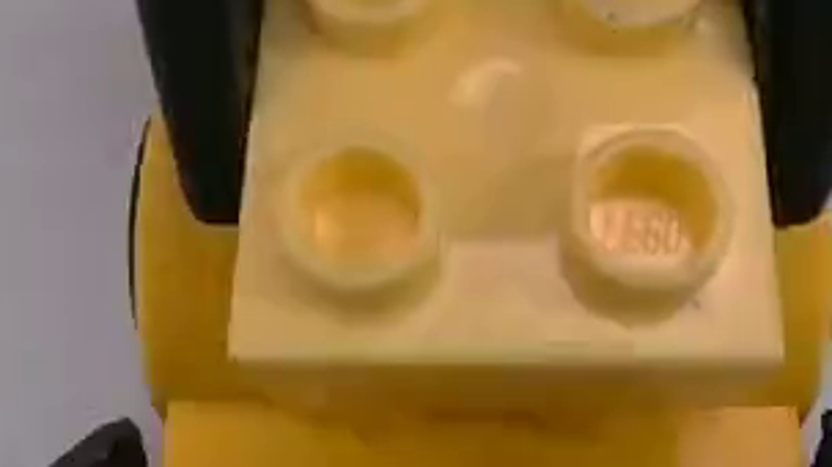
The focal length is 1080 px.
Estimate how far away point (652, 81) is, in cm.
7.3
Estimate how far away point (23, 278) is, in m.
0.11
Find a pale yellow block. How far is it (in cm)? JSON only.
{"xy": [487, 92], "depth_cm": 7.2}
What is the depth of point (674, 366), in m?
0.07
